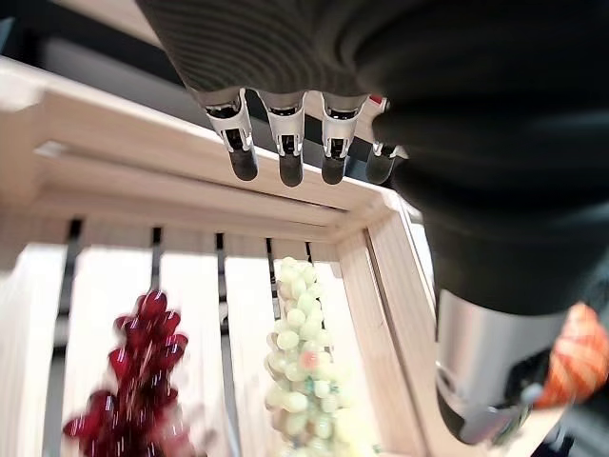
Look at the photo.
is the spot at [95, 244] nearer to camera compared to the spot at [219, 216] yes
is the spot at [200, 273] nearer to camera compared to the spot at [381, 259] yes
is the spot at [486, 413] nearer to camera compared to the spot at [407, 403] yes
